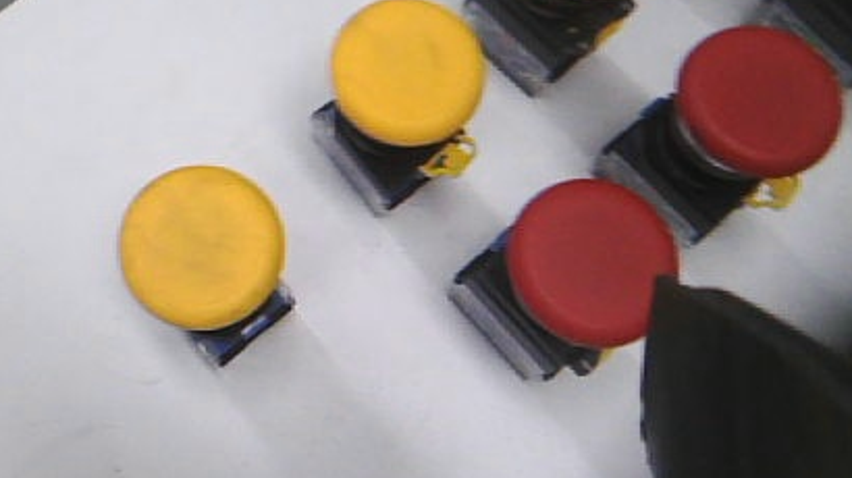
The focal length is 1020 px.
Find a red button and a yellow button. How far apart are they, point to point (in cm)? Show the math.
Red button: at (589, 252), depth: about 23.1 cm
Yellow button: at (200, 231), depth: about 23.2 cm
Difference in the image plane: about 8.8 cm
Depth difference = 23.2 - 23.1 = 0.1 cm
Total distance = sqrt(difference in the image plane^2 + depth difference^2) = sqrt(8.8^2 + 0.1^2) = 8.8 cm
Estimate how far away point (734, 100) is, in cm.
24.3
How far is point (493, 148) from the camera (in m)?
0.32
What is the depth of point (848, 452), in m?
0.07
